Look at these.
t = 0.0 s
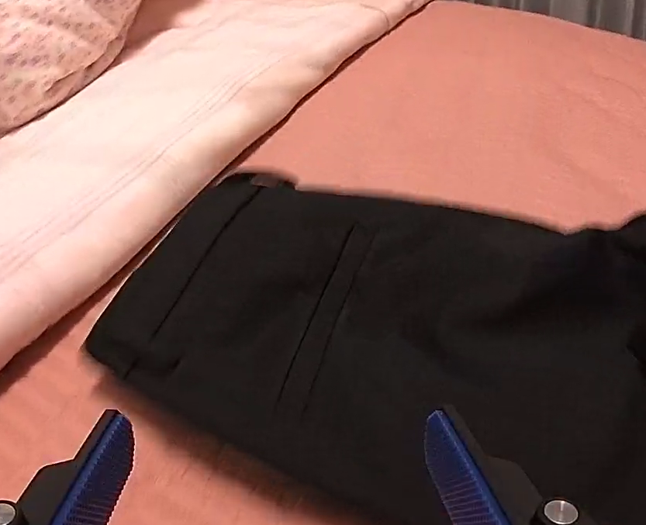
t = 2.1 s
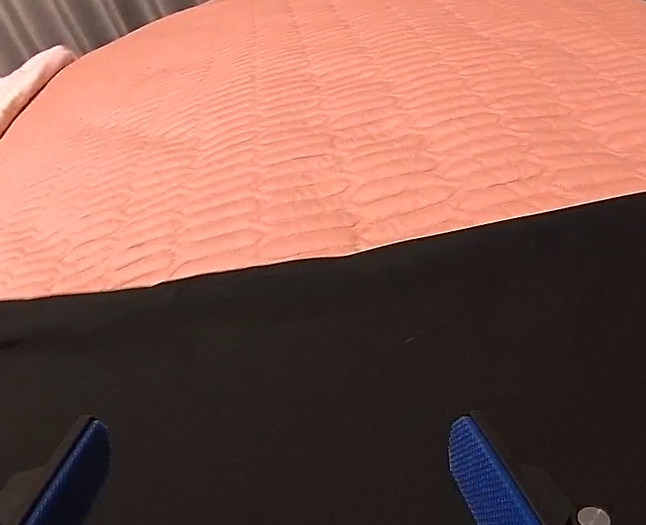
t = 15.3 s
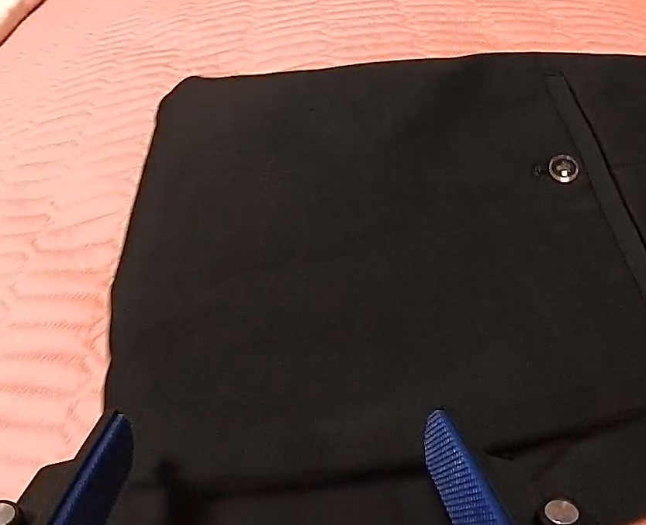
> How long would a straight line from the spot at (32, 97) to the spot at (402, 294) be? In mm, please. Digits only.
467
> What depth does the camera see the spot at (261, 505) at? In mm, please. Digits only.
162
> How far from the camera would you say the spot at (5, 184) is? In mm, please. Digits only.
347
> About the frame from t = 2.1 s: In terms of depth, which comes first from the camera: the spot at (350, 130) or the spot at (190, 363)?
spot at (190, 363)
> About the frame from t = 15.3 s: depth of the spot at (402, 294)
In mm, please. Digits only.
204
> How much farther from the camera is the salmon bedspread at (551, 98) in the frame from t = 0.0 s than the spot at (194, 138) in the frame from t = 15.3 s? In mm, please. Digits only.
256
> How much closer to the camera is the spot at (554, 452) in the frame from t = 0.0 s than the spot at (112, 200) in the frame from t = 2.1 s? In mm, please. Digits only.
232
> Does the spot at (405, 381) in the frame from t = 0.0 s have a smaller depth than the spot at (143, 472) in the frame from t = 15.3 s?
nope
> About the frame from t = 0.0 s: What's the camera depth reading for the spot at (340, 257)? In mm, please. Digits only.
307
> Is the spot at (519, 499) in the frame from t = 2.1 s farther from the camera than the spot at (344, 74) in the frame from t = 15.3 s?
nope
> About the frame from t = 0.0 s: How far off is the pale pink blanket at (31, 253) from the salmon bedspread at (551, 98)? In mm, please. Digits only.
598
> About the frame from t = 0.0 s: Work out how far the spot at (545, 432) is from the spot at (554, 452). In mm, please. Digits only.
12
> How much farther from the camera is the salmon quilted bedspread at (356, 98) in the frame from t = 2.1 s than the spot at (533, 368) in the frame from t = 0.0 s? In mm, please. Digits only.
192
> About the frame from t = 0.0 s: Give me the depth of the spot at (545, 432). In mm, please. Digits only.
207
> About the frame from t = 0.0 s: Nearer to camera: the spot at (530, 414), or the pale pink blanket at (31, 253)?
spot at (530, 414)
